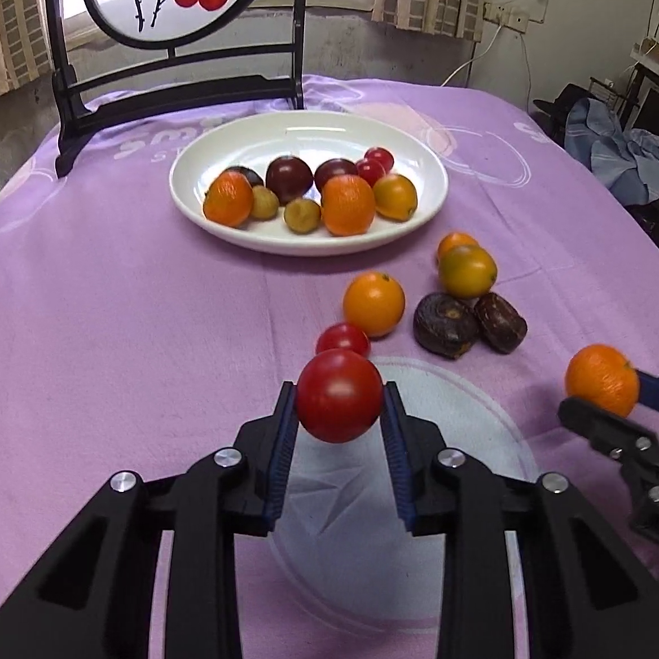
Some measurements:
> From which side of the photo should a sideways-moving cover start so that the yellow fruit located at <466, 271> stays visible longer than the red tomato located at <338, 388>, right or left?
left
> To put a marker next to the red tomato located at <338, 388> on the side nearest the yellow fruit located at <466, 271>, should it go on the right or left of the red tomato located at <338, 388> in the photo?
right
> Stretching a string straight from the camera to each, which of the yellow fruit located at <466, 271> or the red tomato located at <338, 388> needs more string?
the yellow fruit
